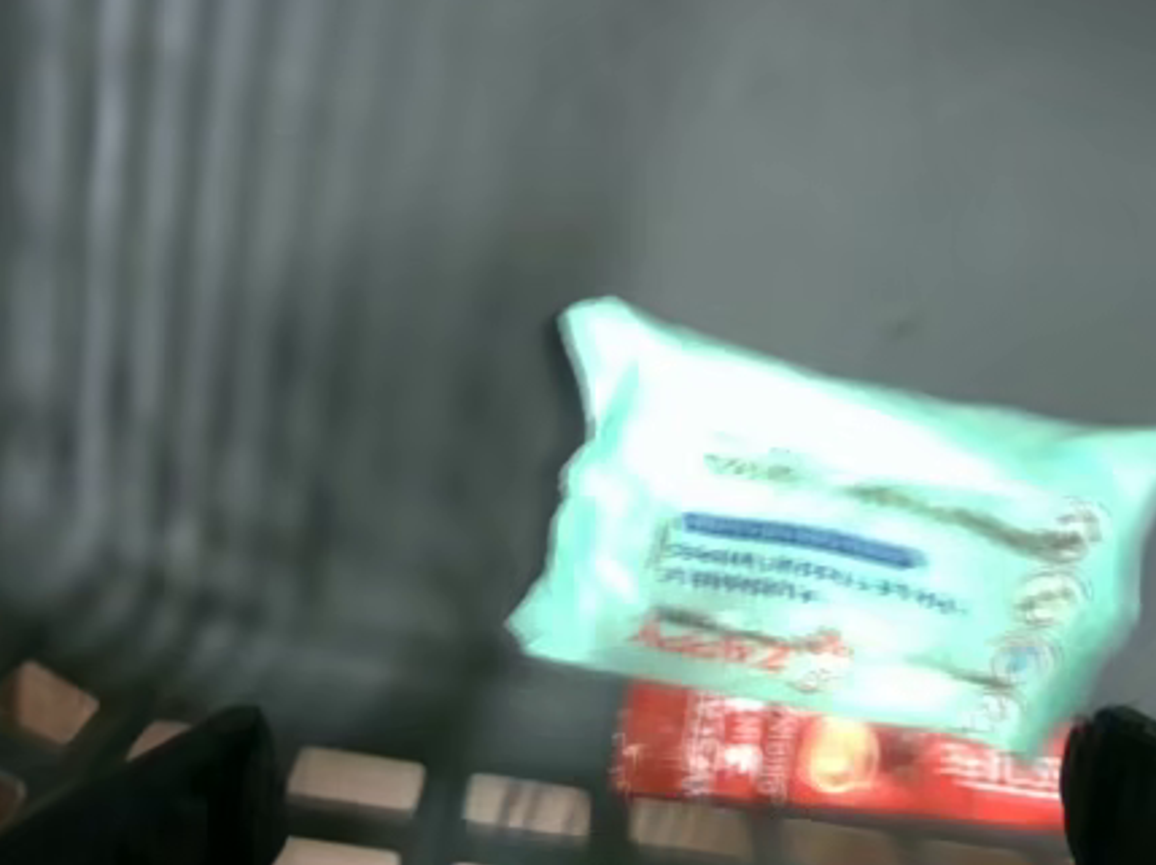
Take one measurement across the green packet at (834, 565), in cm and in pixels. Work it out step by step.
True span ≈ 7.0 cm
Opposite edges: (803, 706), (876, 385)
Span in pixels = √((876 - 803)² + (706 - 385)²) = 329 px
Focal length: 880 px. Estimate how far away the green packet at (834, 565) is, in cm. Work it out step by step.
Distance = focal length · true span / span in pixels = 880 · 7.0 / 329 = 18.7 cm
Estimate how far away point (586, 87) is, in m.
0.168
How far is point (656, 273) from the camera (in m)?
0.179
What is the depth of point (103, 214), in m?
0.165
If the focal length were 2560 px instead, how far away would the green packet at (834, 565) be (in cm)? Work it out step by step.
Distance = focal length · true span / span in pixels = 2560 · 7.0 / 329 = 54.5 cm
